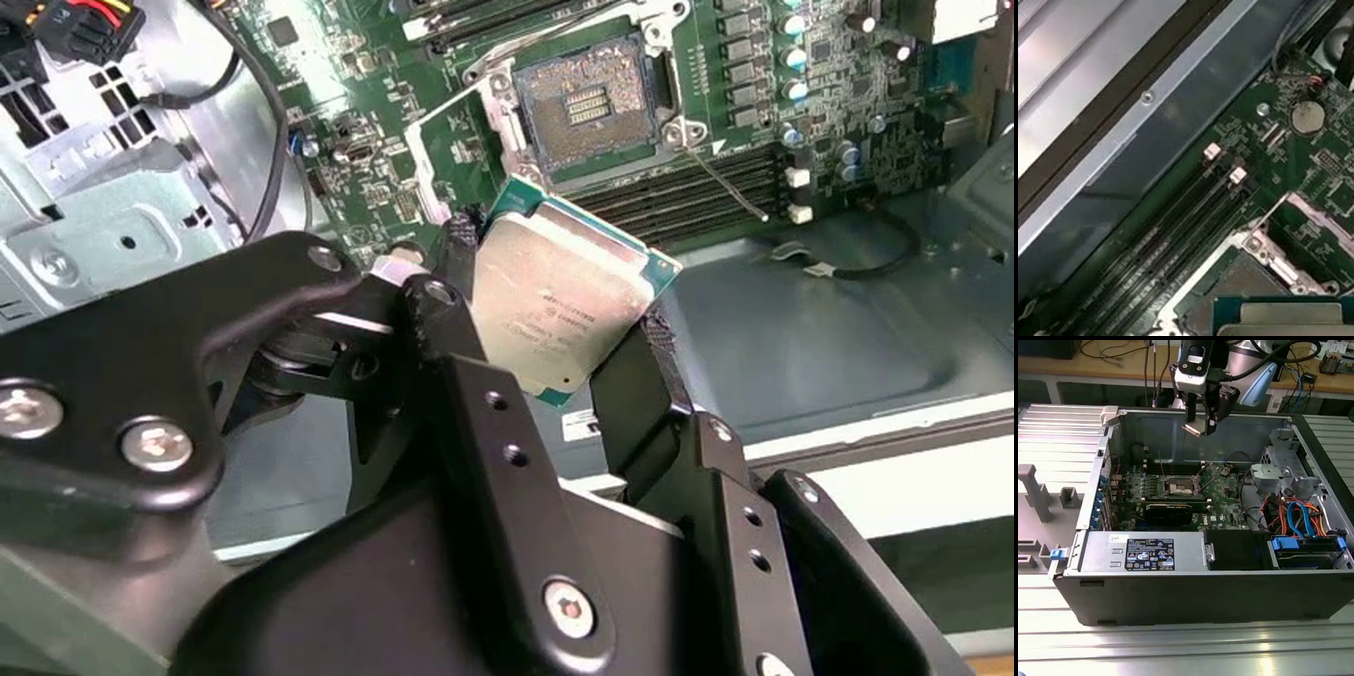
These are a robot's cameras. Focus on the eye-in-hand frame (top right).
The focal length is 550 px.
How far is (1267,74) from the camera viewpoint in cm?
33.4

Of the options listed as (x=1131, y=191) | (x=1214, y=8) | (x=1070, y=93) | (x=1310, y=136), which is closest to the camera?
(x=1214, y=8)

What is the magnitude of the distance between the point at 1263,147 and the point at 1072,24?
0.526 feet

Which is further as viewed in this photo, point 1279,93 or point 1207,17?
point 1279,93

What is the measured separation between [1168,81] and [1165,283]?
175 mm

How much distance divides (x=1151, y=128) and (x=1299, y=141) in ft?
0.375

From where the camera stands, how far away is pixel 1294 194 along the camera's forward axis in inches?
12.79

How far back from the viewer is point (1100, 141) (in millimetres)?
194

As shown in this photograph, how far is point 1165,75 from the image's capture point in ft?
0.628

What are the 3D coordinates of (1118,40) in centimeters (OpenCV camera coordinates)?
(-4.5, -8.7, 37.8)

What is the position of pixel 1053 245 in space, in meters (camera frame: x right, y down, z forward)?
(-0.063, 0.037, 0.275)

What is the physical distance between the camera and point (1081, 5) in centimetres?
38.4

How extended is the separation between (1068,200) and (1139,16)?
0.216 meters

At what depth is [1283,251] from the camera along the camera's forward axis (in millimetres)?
326

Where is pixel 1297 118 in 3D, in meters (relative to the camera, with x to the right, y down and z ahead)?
(0.067, -0.030, 0.325)

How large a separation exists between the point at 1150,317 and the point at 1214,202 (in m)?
0.078

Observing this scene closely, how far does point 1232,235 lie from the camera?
32.8cm

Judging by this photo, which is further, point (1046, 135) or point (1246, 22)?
point (1046, 135)

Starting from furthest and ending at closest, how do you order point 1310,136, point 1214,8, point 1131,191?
point 1310,136
point 1131,191
point 1214,8

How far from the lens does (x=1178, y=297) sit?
13.14 inches

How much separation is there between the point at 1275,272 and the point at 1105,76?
17.2cm

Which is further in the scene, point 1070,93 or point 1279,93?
point 1070,93

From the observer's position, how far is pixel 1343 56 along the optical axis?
337mm
